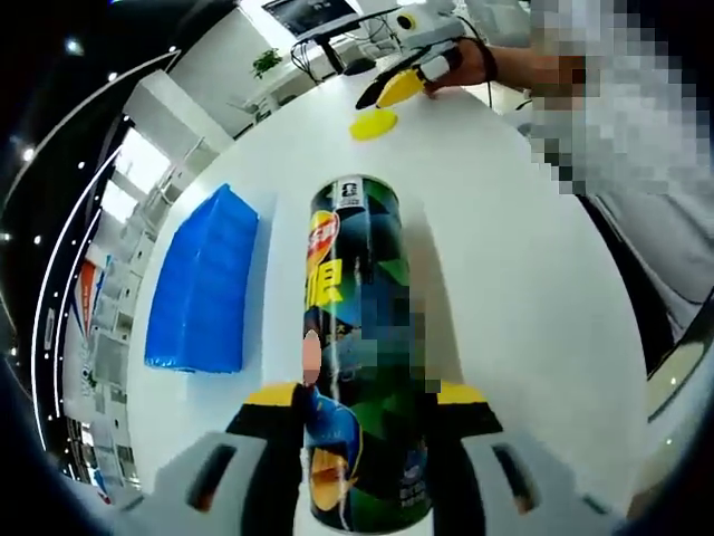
3D distance between the spot at pixel [291, 168] and the spot at pixel [175, 174] (cm)	287.1
distance camera to the spot at pixel [383, 315] (cm)	10.3
depth order the spot at pixel [183, 384] vs the spot at pixel [326, 324] - farther	spot at pixel [183, 384]
distance from camera to the spot at pixel [517, 203] (cm)	15.7
closer to viewer the spot at pixel [291, 168] vs the spot at pixel [333, 328]	spot at pixel [333, 328]
